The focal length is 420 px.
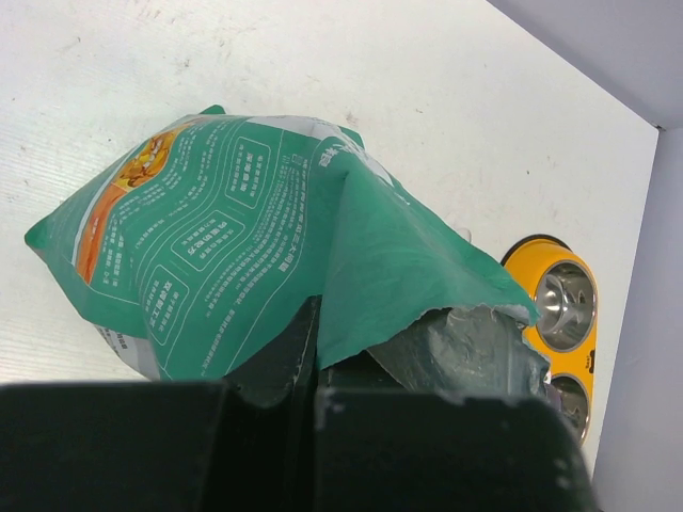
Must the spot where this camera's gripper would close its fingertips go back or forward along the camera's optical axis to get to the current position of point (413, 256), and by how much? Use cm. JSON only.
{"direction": "back", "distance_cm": 3.2}

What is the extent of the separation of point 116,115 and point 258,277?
1.092ft

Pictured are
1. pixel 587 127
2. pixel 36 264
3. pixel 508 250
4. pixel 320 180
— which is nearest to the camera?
pixel 320 180

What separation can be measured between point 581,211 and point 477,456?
78.8 centimetres

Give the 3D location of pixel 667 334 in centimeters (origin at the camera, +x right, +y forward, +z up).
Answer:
(57.5, 72.6, -12.9)

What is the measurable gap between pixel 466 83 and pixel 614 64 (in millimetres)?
295

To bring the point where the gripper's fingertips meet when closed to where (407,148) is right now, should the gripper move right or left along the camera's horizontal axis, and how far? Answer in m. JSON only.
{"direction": "right", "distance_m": 0.093}

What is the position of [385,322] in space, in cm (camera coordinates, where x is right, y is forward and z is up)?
(1.1, 10.3, -1.5)

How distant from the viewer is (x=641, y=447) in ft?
2.36

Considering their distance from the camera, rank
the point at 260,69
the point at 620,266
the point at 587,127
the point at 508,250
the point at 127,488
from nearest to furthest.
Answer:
the point at 127,488
the point at 260,69
the point at 508,250
the point at 587,127
the point at 620,266

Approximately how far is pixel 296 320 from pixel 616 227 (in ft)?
2.67

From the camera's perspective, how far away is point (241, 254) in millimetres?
174

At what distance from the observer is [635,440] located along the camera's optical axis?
0.73m

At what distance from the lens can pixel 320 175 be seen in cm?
16.0

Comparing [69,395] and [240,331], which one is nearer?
[69,395]

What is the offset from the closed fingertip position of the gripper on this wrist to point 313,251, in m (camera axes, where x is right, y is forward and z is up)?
(-0.005, 0.009, 0.021)

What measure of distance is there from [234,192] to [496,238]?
0.52 meters

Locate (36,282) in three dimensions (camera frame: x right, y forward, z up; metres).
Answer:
(-0.275, 0.377, -0.019)

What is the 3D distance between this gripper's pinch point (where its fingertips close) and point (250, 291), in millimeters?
35

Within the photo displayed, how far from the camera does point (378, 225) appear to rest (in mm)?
128

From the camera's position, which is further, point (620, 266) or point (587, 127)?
point (620, 266)

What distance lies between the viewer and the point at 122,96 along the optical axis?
0.40 m

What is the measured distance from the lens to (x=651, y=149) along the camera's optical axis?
2.588 ft

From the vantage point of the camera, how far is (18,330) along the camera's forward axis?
0.37 metres

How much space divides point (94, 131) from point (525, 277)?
22.13 inches

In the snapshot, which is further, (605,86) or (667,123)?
(667,123)

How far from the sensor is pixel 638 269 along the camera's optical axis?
0.78 m
